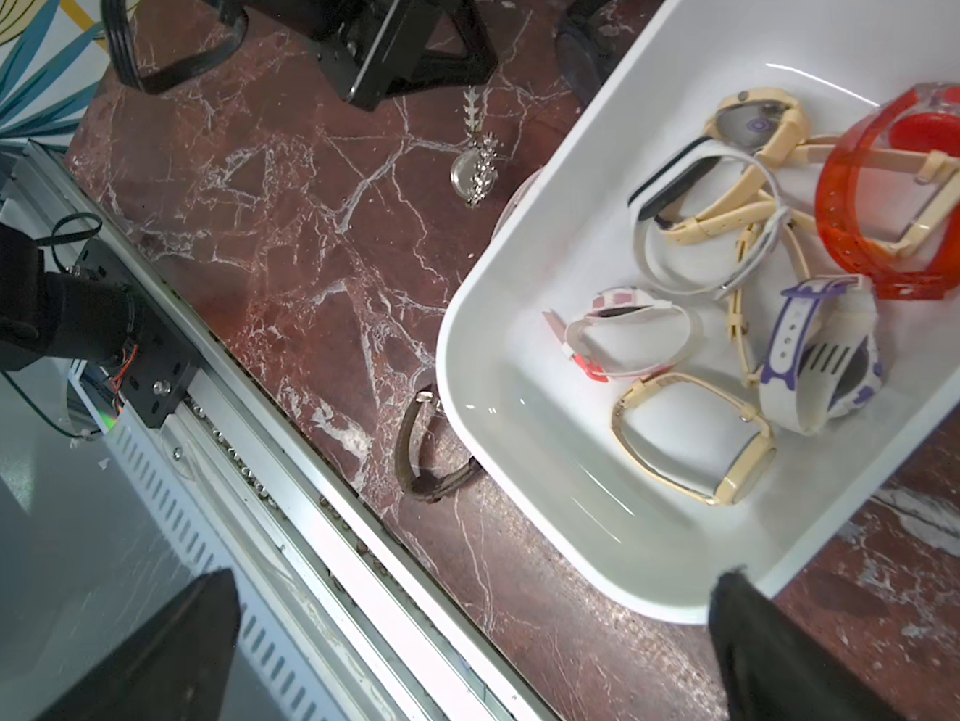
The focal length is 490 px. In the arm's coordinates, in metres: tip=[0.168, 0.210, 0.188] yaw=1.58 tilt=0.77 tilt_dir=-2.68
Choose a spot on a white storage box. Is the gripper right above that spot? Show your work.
White storage box: at (835, 18)
Where the gripper would land: (590, 501)
Gap right in the picture ≈ 0.116 m
Gap up in the picture ≈ 0.192 m
Picture right, in the arm's axes = (cos(yaw), sin(yaw)) = (cos(1.58), sin(1.58)) = (-0.009, 1.000)
Picture up, in the arm's axes = (-sin(yaw), cos(yaw)) = (-1.000, -0.009)
Move = gap right · picture right + gap up · picture up = 0.116 · (-0.009, 1.000) + 0.192 · (-1.000, -0.009) = (-0.193, 0.114) m
Target = tip + move = (0.168, 0.210) + (-0.193, 0.114) = (-0.025, 0.324) m
Distance to move = √((-0.193)² + 0.114²) = 0.224 m
Lined up (within 0.02 m)? 0.224 ≥ 0.02, so no
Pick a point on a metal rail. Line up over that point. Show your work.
Metal rail: at (308, 493)
Where the gripper would land: (590, 501)
Gap right in the picture ≈ -0.195 m
Gap up in the picture ≈ -0.009 m
Picture right, in the arm's axes = (cos(yaw), sin(yaw)) = (cos(1.58), sin(1.58)) = (-0.009, 1.000)
Picture up, in the arm's axes = (-sin(yaw), cos(yaw)) = (-1.000, -0.009)
Move = gap right · picture right + gap up · picture up = -0.195 · (-0.009, 1.000) + (-0.009) · (-1.000, -0.009) = (0.011, -0.195) m
Target = tip + move = (0.168, 0.210) + (0.011, -0.195) = (0.179, 0.015) m
Distance to move = √(0.011² + (-0.195)²) = 0.195 m
Lined up before the move (within 0.02 m)? 0.195 ≥ 0.02, so no
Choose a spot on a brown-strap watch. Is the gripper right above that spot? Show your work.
Brown-strap watch: at (420, 447)
Where the gripper would land: (590, 501)
Gap right in the picture ≈ -0.108 m
Gap up in the picture ≈ 0.021 m
Picture right, in the arm's axes = (cos(yaw), sin(yaw)) = (cos(1.58), sin(1.58)) = (-0.009, 1.000)
Picture up, in the arm's axes = (-sin(yaw), cos(yaw)) = (-1.000, -0.009)
Move = gap right · picture right + gap up · picture up = -0.108 · (-0.009, 1.000) + 0.021 · (-1.000, -0.009) = (-0.020, -0.108) m
Target = tip + move = (0.168, 0.210) + (-0.020, -0.108) = (0.148, 0.102) m
Distance to move = √((-0.020)² + (-0.108)²) = 0.110 m
Lined up (within 0.02 m)? 0.110 ≥ 0.02, so no
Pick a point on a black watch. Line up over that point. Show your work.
Black watch: at (601, 3)
Where the gripper would land: (590, 501)
Gap right in the picture ≈ 0.017 m
Gap up in the picture ≈ 0.261 m
Picture right, in the arm's axes = (cos(yaw), sin(yaw)) = (cos(1.58), sin(1.58)) = (-0.009, 1.000)
Picture up, in the arm's axes = (-sin(yaw), cos(yaw)) = (-1.000, -0.009)
Move = gap right · picture right + gap up · picture up = 0.017 · (-0.009, 1.000) + 0.261 · (-1.000, -0.009) = (-0.261, 0.015) m
Target = tip + move = (0.168, 0.210) + (-0.261, 0.015) = (-0.093, 0.225) m
Distance to move = √((-0.261)² + 0.015²) = 0.261 m
Lined up before the move (within 0.02 m)? 0.261 ≥ 0.02, so no
